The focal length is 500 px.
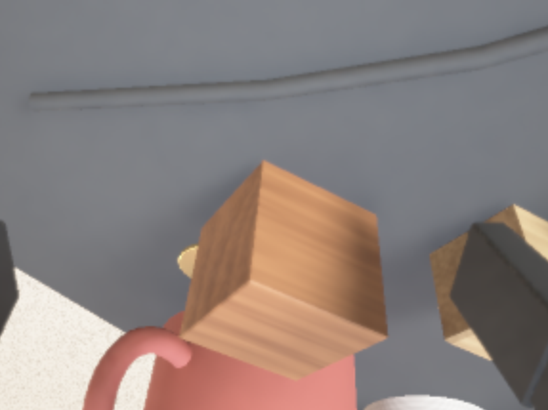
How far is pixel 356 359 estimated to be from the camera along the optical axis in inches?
9.16

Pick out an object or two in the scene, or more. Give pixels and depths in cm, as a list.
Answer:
- block (287, 277): 12.1 cm

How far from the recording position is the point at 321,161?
139mm

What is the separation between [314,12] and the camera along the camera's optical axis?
105 mm

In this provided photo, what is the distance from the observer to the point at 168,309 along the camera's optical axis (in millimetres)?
213

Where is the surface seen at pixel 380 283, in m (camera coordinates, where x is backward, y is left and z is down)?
(-0.139, -0.028, 0.020)

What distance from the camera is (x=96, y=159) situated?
144 millimetres

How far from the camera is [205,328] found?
134 millimetres

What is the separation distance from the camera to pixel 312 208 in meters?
0.139

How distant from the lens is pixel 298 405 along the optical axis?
0.183m
